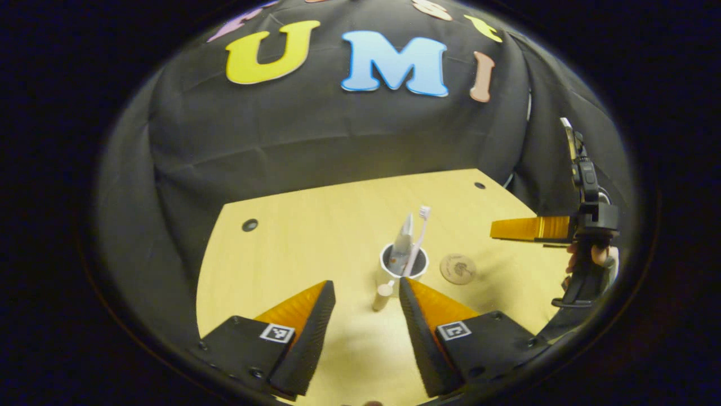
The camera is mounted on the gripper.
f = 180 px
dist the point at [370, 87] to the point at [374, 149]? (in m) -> 0.247 metres
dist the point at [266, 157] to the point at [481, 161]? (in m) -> 0.926 metres
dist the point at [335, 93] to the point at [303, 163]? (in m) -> 0.284 metres
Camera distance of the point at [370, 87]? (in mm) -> 434 millimetres
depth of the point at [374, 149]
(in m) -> 0.597 metres
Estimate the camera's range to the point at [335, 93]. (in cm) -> 44.0 centimetres
